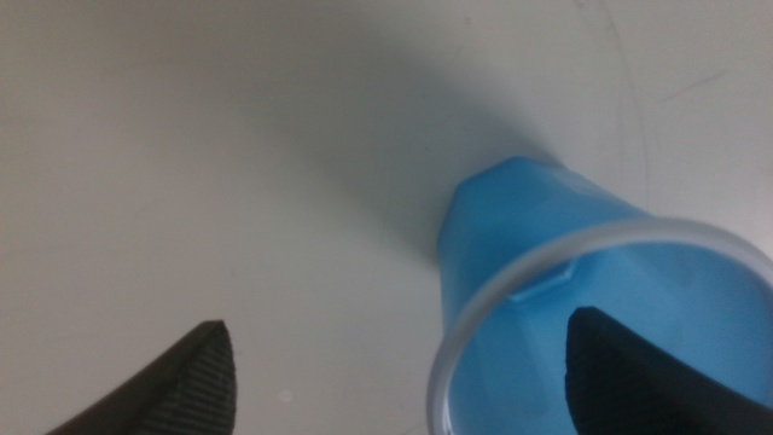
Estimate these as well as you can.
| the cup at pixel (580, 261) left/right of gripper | right |
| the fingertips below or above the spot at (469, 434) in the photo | above |
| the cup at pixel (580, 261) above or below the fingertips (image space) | above |
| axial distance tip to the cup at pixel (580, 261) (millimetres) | 58 |
